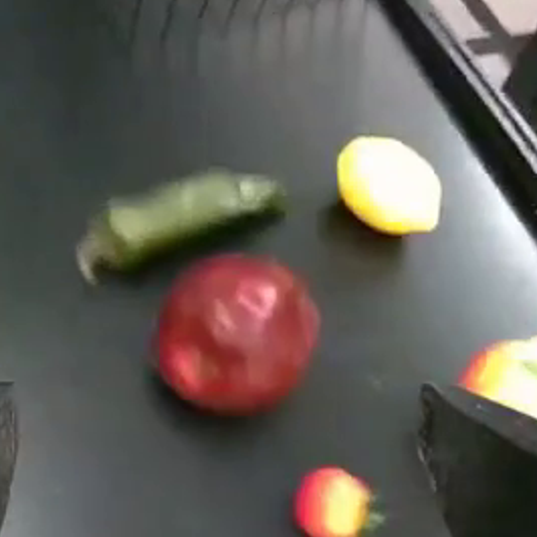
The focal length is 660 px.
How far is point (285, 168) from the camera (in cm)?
43.4
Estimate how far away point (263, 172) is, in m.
0.43
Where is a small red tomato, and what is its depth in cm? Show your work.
Location: (334, 499)
Endpoints: (303, 531), (362, 482)
Size in pixels = √((362 − 303)² + (531 − 482)²) = 77 px
Physical size ≈ 3.6 cm
Depth = focal length × physical size / size in pixels = 660 × 3.6 / 77 = 30.9 cm
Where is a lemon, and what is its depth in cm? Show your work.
Location: (388, 180)
Endpoints: (340, 185), (441, 185)
Size in pixels = 441 − 340 = 101 px
Physical size ≈ 5.8 cm
Depth = focal length × physical size / size in pixels = 660 × 5.8 / 101 = 37.9 cm
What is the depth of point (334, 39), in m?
0.50
